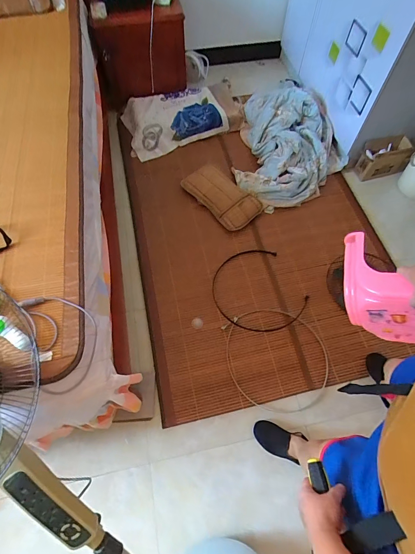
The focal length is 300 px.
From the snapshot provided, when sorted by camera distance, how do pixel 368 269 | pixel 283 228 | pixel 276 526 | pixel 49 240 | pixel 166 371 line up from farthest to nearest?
pixel 283 228
pixel 166 371
pixel 276 526
pixel 49 240
pixel 368 269

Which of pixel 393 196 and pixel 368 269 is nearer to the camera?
pixel 368 269

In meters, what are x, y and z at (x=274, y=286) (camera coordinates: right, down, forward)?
(0.303, 0.042, 1.374)

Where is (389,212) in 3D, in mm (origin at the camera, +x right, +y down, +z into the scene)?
(958, -338, 1591)

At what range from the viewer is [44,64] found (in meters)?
1.360

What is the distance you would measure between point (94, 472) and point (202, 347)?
0.580 m

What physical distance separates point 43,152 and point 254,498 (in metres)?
1.417

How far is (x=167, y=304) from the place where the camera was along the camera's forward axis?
138.7 centimetres

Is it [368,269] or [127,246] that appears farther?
[127,246]

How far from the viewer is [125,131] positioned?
6.284ft

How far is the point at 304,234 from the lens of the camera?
150.2 centimetres

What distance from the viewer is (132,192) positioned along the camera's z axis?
1857mm

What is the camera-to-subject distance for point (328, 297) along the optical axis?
1340mm

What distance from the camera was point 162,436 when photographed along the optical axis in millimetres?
1121

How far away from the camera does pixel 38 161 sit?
1.070 m

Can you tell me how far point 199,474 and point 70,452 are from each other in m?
0.454

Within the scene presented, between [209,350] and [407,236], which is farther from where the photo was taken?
[407,236]

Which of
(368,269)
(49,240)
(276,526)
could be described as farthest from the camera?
(276,526)

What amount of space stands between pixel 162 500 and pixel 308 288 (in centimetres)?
98.8

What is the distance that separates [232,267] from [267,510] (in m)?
0.917

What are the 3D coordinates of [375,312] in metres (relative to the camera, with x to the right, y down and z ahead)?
(0.403, 0.085, 0.728)

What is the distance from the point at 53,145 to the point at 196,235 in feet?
2.737

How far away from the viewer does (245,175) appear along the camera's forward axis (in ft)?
5.244
